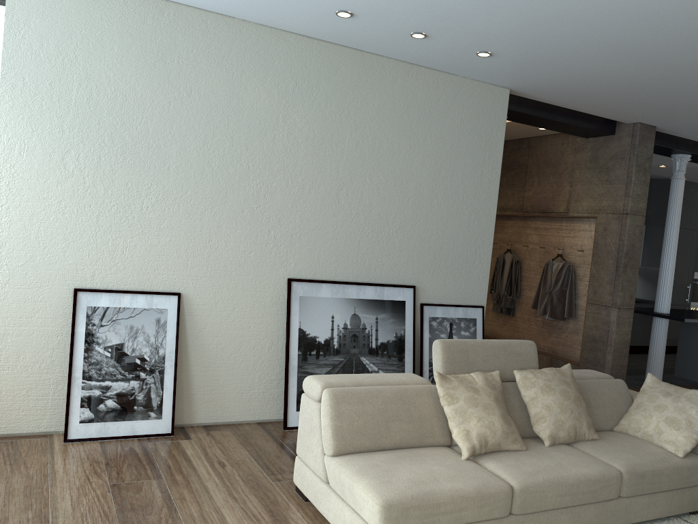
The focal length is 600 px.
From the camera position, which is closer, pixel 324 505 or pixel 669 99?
pixel 324 505

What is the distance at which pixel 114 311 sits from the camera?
412 centimetres

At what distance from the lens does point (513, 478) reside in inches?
121

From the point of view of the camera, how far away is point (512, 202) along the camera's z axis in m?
7.99

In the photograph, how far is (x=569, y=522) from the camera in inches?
126

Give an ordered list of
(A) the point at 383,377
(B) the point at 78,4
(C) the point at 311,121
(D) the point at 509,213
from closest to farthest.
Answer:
(A) the point at 383,377, (B) the point at 78,4, (C) the point at 311,121, (D) the point at 509,213

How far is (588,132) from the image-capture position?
665cm

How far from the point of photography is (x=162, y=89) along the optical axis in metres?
4.18

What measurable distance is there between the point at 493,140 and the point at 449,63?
916 mm

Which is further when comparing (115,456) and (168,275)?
(168,275)

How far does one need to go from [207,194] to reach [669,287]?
19.4 ft

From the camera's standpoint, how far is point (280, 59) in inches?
179

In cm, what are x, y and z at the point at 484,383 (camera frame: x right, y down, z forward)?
(80, 71, 357)

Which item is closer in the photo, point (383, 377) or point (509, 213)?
point (383, 377)

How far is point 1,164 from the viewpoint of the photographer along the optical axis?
3.79 metres

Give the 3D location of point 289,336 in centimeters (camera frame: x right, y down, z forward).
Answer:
(-46, 58, 466)

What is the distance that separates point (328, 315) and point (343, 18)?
87.0 inches

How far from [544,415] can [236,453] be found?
2002 mm

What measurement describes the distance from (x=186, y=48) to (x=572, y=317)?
510 cm

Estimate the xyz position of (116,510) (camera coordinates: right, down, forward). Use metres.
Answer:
(-1.20, 1.27, 3.10)

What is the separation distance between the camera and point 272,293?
15.3 feet

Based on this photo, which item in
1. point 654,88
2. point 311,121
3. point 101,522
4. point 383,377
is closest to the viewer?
point 101,522

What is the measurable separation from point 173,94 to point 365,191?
5.45 ft
